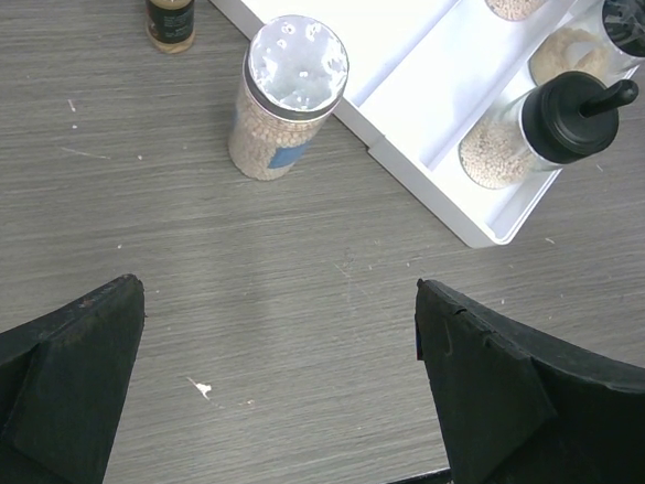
> How wide is the black cap @ <570, 106>, so I know how far to open the claw? A rough figure will do.
6 cm
> Measure how far the black cap @ <570, 106> and the white divided tray @ <437, 53> are from each other. A rough figure will do.
15 cm
> Looking at this photo, is the white divided tray @ <437, 53> or the black-capped jar @ <168, 29> farther from where the picture was taken?
The white divided tray
